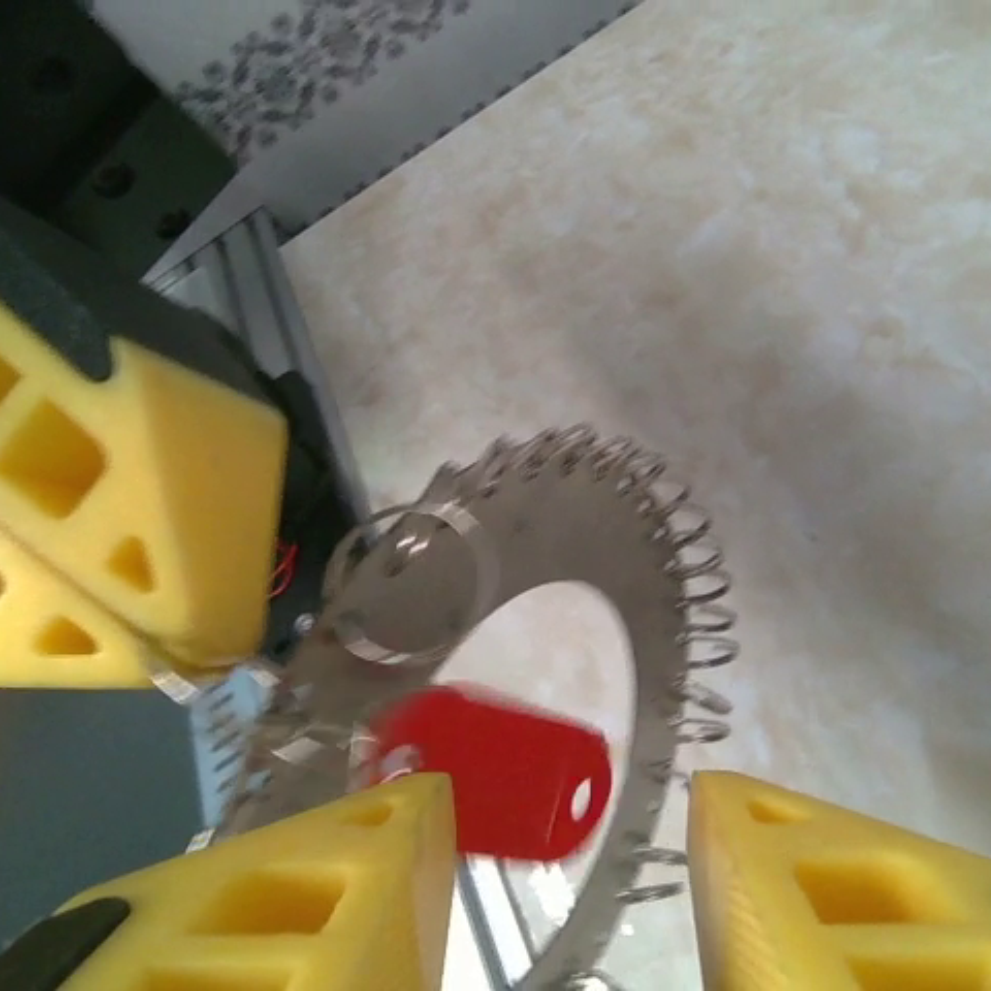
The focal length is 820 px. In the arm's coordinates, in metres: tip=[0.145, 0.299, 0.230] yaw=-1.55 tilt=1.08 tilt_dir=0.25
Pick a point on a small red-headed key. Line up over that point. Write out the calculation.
Small red-headed key: at (496, 775)
Where the gripper would land: (824, 952)
Error right in the image ≈ -0.018 m
Error up in the image ≈ 0.009 m
Image right, in the arm's axes = (cos(yaw), sin(yaw)) = (cos(-1.55), sin(-1.55)) = (0.021, -1.000)
Image up, in the arm's axes = (-sin(yaw), cos(yaw)) = (1.000, 0.021)
Move = error right × image right + error up × image up = -0.018 × (0.021, -1.000) + 0.009 × (1.000, 0.021) = (0.009, 0.018) m
Target = tip + move = (0.145, 0.299) + (0.009, 0.018) = (0.154, 0.317) m
Distance to move = √(0.009² + 0.018²) = 0.02012 m
Lined up to begin with (within 0.02 m)? 0.02012 ≥ 0.02, so no
